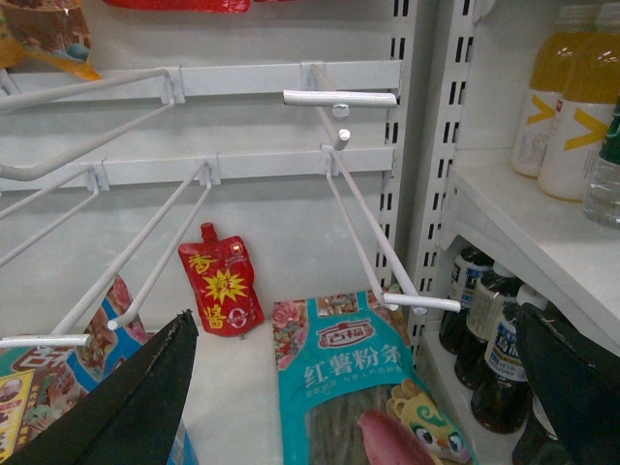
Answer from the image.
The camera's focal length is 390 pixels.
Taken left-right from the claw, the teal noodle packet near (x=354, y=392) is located 0.03 m right.
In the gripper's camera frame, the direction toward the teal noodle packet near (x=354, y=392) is down.
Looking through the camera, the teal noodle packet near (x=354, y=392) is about 0.44 m away.
